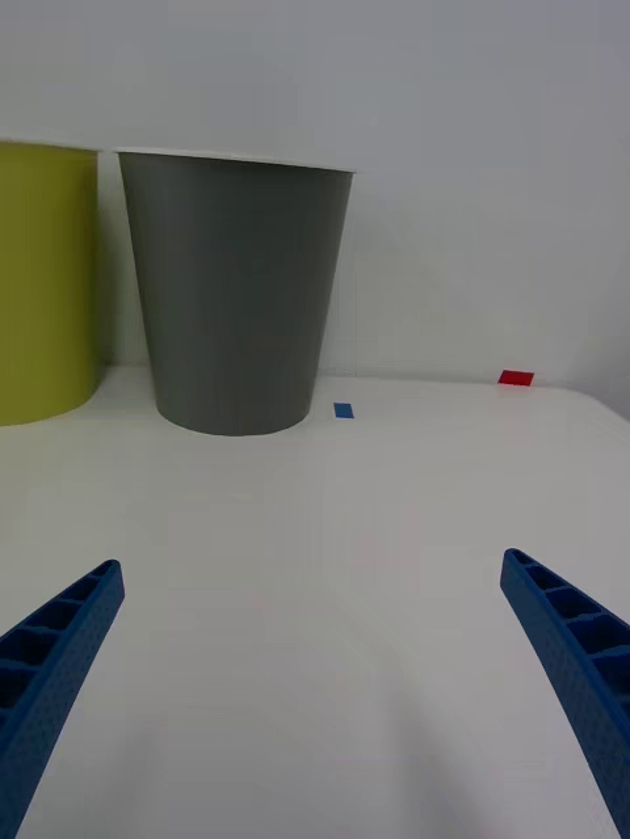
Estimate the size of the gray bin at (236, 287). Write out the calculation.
Actual size ≈ 22.7 cm
Opposite edges: (213, 434), (235, 160)
Size in the image = √((235 − 213)² + (434 − 160)²) = 275 px
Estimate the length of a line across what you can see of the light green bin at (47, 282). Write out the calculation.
Actual size ≈ 22.4 cm
Opposite edges: (48, 146), (48, 416)
Size in the image = 416 − 146 = 270 px
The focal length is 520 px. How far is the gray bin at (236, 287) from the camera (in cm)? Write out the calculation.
Distance from the camera = focal length × actual size / size in the image = 520 × 22.7 / 275 = 42.9 cm
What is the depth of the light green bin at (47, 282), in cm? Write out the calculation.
Distance from the camera = focal length × actual size / size in the image = 520 × 22.4 / 270 = 43.1 cm
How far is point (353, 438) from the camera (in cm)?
48.9
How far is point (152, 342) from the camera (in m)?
0.46
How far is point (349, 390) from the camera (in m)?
0.60
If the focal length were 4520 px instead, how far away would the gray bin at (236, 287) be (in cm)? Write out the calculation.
Distance from the camera = focal length × actual size / size in the image = 4520 × 22.7 / 275 = 373.1 cm
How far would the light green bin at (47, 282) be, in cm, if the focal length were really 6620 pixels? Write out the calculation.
Distance from the camera = focal length × actual size / size in the image = 6620 × 22.4 / 270 = 549.2 cm
